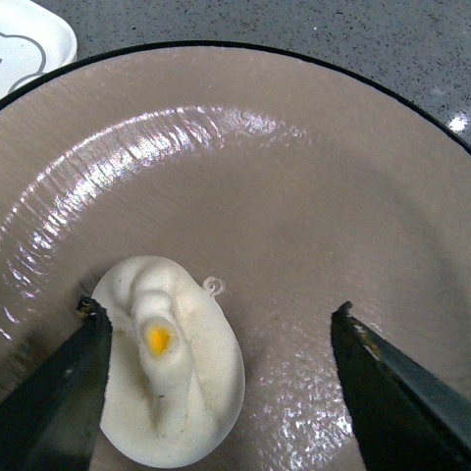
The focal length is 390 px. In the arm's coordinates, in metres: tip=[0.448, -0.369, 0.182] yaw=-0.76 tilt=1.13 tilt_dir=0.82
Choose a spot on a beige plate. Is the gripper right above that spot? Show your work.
Beige plate: pixel (263, 169)
Spot straight below the gripper: (213, 343)
Error right in the image ~ 0.024 m
Error up in the image ~ 0.078 m
Image right, in the arm's axes = (cos(yaw), sin(yaw)) = (cos(-0.76), sin(-0.76)) = (0.725, -0.689)
Image up, in the arm's axes = (-sin(yaw), cos(yaw)) = (0.689, 0.725)
Move = error right * image right + error up * image up = 0.024 * (0.725, -0.689) + 0.078 * (0.689, 0.725) = (0.071, 0.040) m
Target = tip + move = (0.448, -0.369) + (0.071, 0.040) = (0.519, -0.329) m
Length of the move = sqrt(0.071**2 + 0.040**2) = 0.081 m
Lined up (within 0.02 m)? 0.081 >= 0.02, so no
